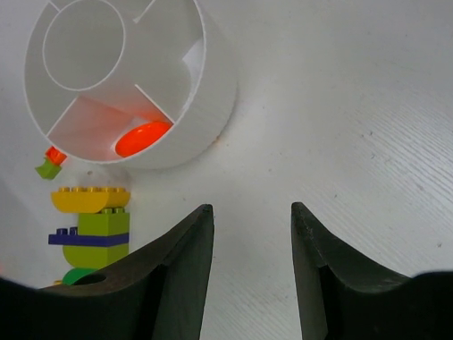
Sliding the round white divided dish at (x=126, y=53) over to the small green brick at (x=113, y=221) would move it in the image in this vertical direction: down.
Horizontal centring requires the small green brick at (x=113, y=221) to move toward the right.
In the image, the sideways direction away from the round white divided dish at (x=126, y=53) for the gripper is right.
